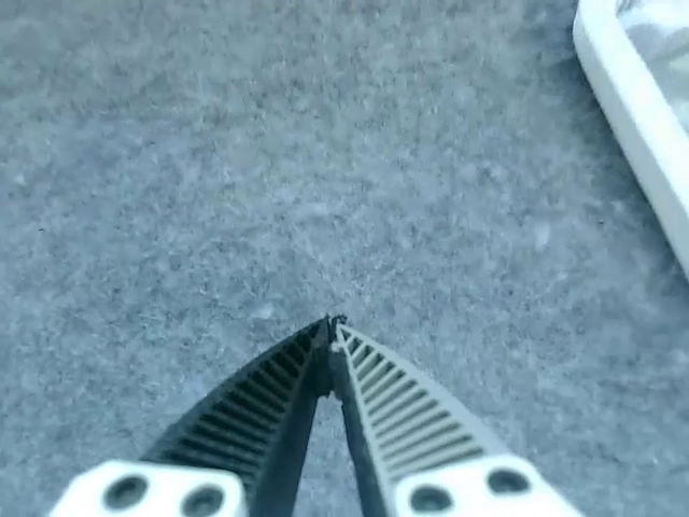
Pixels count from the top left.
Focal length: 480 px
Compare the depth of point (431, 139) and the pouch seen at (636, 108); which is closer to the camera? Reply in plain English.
The closer one is the pouch seen at (636, 108).
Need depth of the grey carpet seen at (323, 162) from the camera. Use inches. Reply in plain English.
Its depth is about 7.8 inches.
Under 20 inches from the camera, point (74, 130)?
Yes
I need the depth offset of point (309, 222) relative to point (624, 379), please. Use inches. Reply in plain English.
The gap is 1.2 inches.
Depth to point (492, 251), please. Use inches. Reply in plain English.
It's roughly 7.0 inches from the lens.
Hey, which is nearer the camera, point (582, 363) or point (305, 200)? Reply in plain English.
That's point (582, 363).
